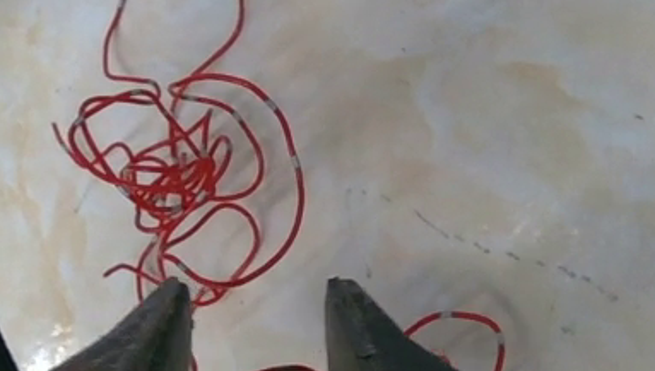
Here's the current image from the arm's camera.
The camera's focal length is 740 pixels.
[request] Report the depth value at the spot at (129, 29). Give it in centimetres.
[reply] 22.5 cm
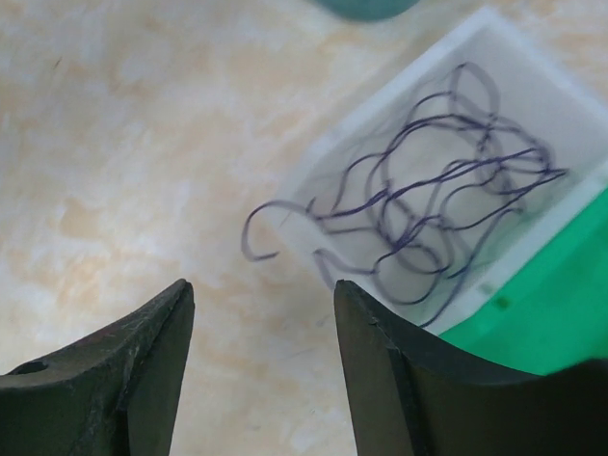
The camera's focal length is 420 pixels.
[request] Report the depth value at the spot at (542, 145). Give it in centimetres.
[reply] 26.6 cm
